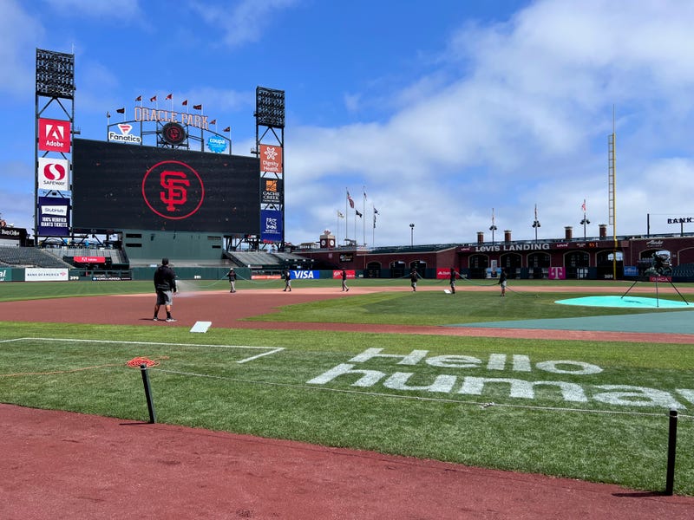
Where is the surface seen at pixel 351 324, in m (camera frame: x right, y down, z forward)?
(0.16, 2.18, 16.28)

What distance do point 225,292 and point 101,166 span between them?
37.9 m

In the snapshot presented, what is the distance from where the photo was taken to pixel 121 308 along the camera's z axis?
22.9 meters

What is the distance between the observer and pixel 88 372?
8750 millimetres

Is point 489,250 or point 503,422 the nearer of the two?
point 503,422

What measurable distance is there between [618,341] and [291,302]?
1745 cm

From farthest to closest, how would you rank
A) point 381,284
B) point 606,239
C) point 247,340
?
1. point 606,239
2. point 381,284
3. point 247,340

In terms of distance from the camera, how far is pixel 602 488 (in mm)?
4270

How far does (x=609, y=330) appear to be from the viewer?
47.6 feet

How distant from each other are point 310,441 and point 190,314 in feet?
52.1

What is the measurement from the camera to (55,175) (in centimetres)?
6438

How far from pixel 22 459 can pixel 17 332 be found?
11.2 m

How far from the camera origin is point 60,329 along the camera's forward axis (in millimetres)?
14805

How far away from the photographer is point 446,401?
680cm

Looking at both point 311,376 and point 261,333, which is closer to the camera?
point 311,376

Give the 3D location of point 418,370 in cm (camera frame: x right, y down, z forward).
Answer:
(130, 201, 876)

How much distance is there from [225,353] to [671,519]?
28.2 ft

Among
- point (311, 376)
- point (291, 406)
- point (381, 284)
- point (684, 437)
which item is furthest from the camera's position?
point (381, 284)

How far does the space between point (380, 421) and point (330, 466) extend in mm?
1350

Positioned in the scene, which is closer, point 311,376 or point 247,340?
point 311,376

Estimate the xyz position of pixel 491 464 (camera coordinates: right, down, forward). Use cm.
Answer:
(142, 201, 473)

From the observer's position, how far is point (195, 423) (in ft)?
19.7

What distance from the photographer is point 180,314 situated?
65.6ft
